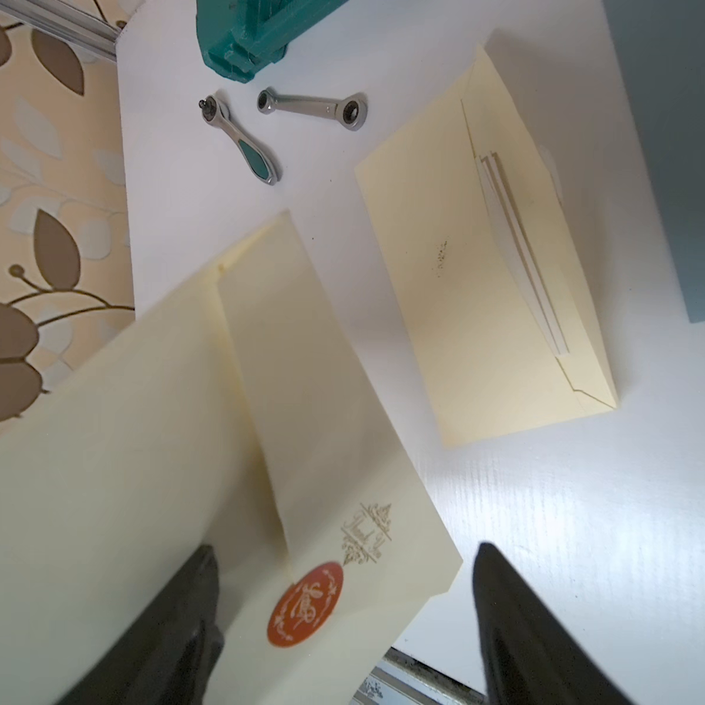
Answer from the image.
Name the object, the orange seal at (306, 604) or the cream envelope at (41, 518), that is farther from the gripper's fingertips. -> cream envelope
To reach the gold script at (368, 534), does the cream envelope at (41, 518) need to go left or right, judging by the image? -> right
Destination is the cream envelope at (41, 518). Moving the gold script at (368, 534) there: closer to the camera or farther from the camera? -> closer
